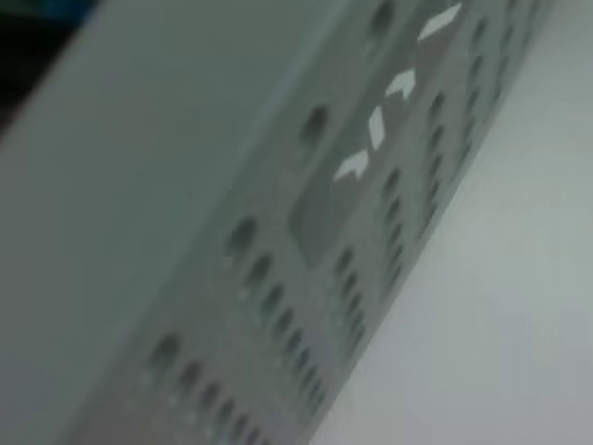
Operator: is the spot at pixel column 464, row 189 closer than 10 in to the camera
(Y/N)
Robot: Y.
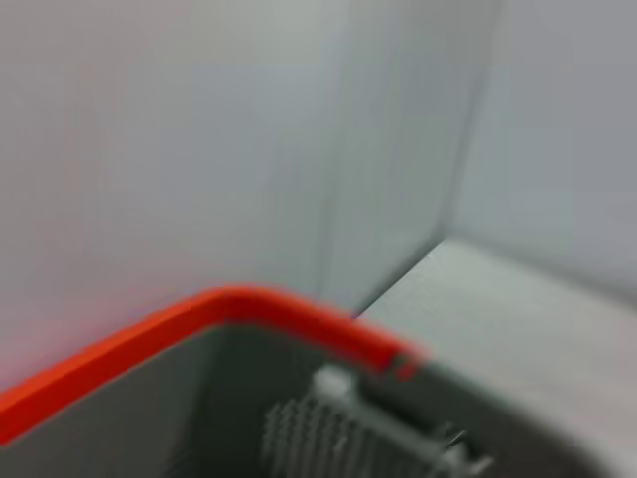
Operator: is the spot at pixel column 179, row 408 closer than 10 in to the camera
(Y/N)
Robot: N.
